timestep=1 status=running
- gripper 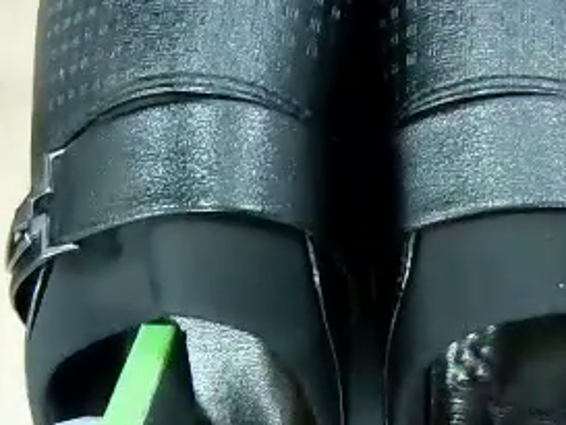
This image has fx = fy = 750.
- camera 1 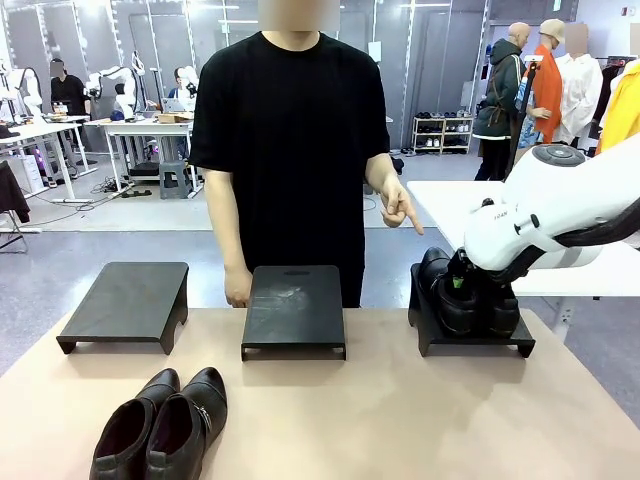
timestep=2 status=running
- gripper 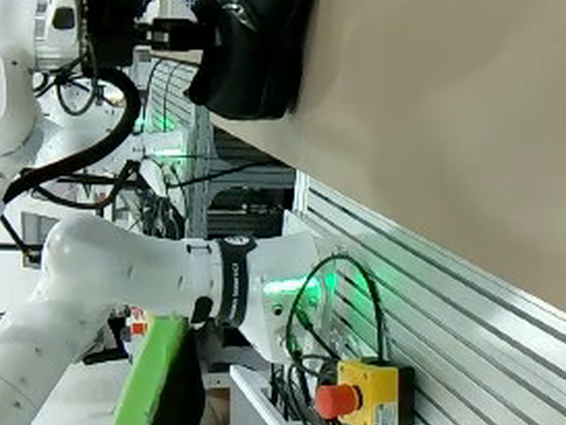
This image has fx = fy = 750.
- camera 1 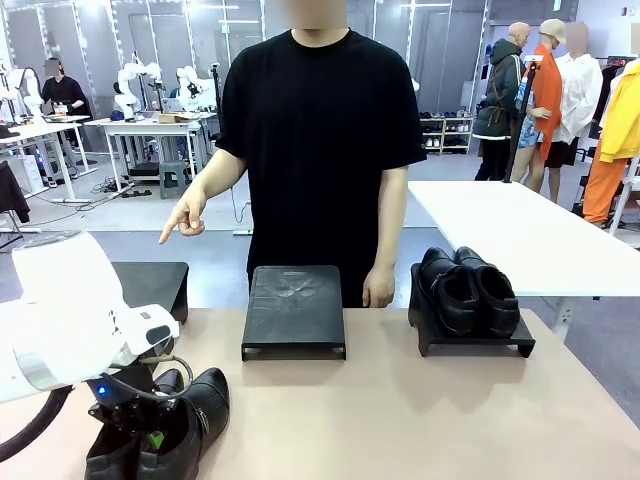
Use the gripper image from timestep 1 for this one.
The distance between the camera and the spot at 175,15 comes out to 14 cm.
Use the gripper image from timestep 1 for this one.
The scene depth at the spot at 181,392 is 12 cm.
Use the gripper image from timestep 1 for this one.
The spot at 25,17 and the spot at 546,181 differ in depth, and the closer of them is the spot at 546,181.
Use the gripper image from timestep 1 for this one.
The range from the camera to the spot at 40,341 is 13 cm.
